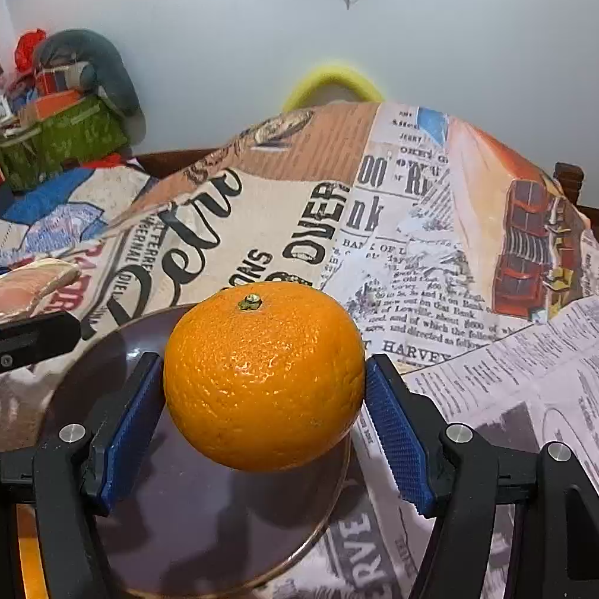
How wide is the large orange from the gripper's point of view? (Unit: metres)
~0.06 metres.
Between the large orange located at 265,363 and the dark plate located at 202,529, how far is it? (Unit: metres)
~0.13 metres.
